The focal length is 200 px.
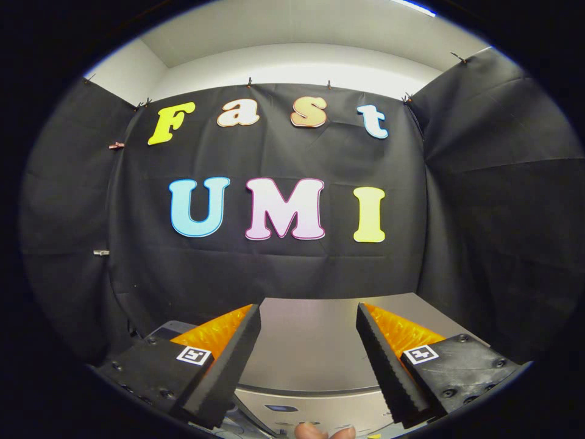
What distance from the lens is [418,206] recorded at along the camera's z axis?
85.1 cm

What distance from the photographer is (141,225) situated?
2.678ft

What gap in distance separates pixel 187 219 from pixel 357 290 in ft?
2.803

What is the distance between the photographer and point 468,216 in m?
0.607

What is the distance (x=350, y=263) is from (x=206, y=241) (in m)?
0.645

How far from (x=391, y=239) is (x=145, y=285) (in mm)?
1267

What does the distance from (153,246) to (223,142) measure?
68.3cm

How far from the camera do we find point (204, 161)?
87.9 centimetres

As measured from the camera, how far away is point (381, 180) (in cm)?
88.8

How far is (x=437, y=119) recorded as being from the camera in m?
0.718

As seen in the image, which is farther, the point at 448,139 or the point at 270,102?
the point at 270,102

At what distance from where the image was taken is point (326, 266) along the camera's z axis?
82.2 centimetres

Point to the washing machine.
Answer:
[309,342]

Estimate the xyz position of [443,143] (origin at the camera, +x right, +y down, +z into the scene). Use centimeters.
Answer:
(73.8, -45.4, 71.8)

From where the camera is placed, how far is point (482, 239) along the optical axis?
1.708 feet

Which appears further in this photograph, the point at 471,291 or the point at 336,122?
the point at 336,122

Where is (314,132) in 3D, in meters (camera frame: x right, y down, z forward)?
(0.103, -0.506, 0.920)

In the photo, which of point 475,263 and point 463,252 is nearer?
point 475,263
